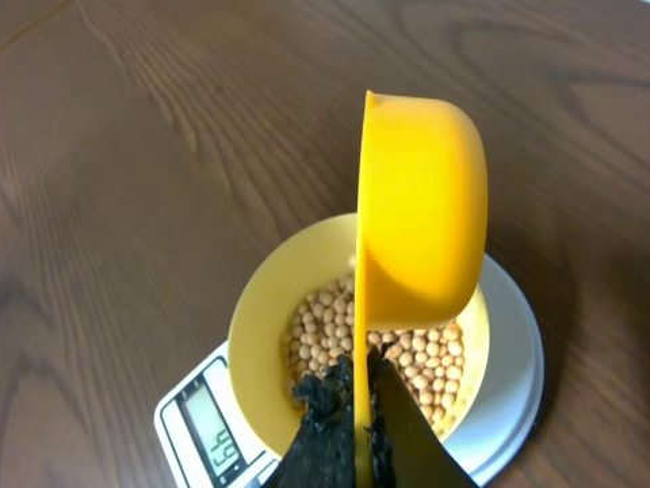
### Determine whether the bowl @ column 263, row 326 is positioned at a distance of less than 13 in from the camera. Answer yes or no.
Yes.

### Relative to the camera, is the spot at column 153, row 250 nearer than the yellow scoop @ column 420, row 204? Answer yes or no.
No.

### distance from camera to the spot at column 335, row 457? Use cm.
6.1 cm.

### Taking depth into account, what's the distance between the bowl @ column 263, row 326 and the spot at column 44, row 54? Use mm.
637 mm.

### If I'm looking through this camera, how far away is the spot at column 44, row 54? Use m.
0.643 m.

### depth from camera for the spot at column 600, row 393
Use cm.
21.9 cm.

